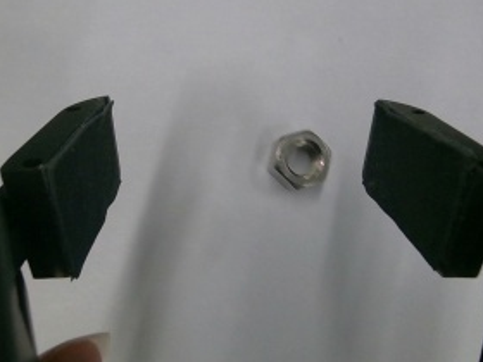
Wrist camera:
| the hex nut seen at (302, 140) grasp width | 0.023 m |
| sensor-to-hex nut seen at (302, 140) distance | 0.144 m |
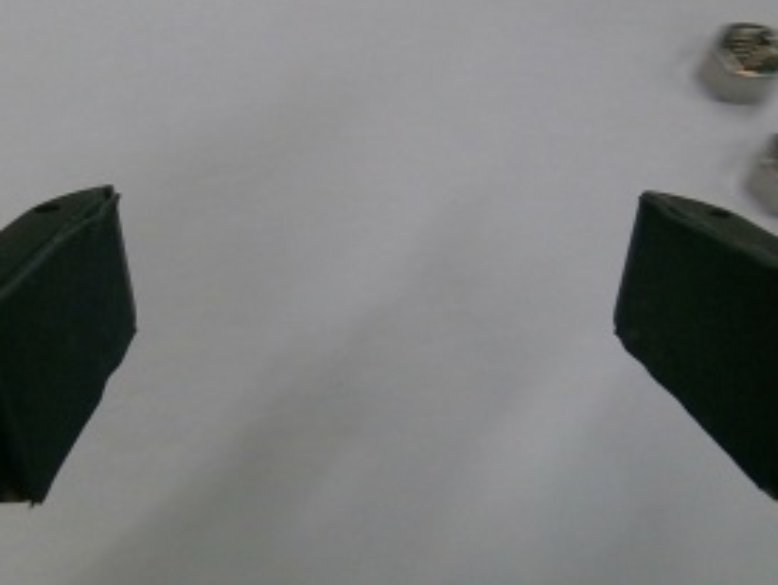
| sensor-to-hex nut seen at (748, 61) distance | 0.183 m |
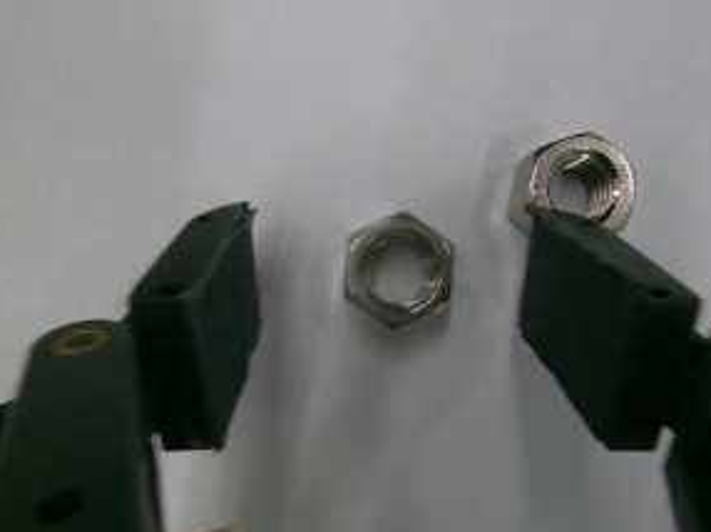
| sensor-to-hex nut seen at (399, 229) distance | 0.105 m |
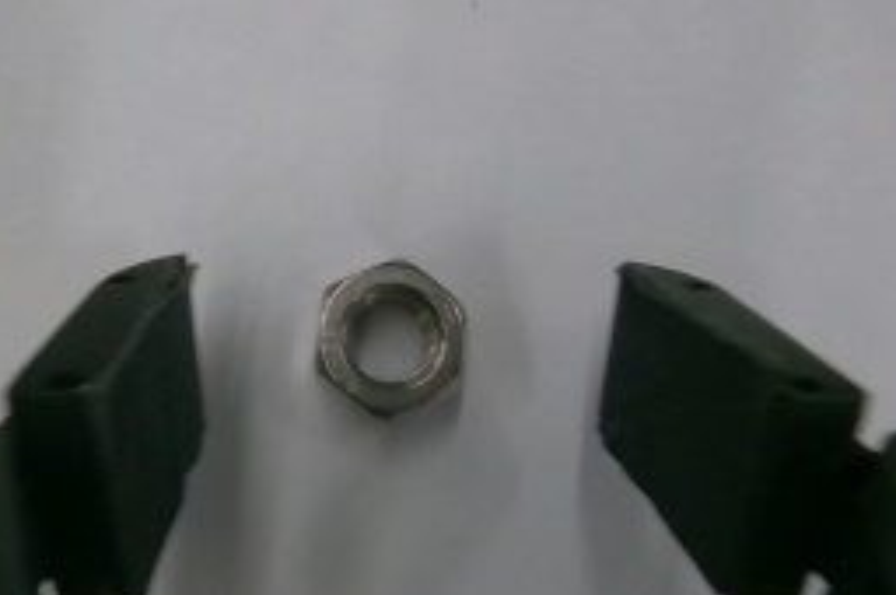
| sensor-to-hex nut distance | 0.110 m |
